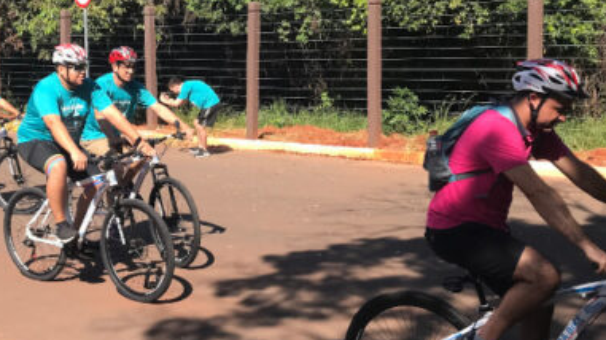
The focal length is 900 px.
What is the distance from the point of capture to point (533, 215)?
9308 millimetres

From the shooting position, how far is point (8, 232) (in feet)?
23.9

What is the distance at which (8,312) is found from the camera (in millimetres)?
6138

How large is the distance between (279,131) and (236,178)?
443 cm

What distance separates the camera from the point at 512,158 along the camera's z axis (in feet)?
12.0

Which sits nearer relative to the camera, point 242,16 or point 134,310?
point 134,310

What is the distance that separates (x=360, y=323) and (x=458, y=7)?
494 inches

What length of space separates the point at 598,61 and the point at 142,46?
398 inches

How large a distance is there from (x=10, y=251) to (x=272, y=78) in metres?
11.2

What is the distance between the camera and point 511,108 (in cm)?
384

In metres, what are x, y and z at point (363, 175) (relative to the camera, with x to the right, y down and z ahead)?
(0.82, 0.07, 12.38)

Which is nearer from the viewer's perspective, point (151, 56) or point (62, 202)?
point (62, 202)

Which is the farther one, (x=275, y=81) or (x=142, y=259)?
(x=275, y=81)

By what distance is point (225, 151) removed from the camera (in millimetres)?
15310

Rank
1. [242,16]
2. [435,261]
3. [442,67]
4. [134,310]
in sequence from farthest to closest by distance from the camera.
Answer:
[242,16]
[442,67]
[435,261]
[134,310]

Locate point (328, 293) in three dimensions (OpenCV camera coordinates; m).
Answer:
(0.18, 0.89, 6.54)

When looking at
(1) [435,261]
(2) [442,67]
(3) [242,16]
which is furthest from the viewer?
(3) [242,16]

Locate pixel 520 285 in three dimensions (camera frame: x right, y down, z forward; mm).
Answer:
(887, 469, 3736)

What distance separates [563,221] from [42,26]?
18882 mm

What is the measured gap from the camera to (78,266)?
748 cm

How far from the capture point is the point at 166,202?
7.63 meters

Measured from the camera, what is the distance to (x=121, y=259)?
661cm

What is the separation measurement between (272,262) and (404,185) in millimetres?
4457
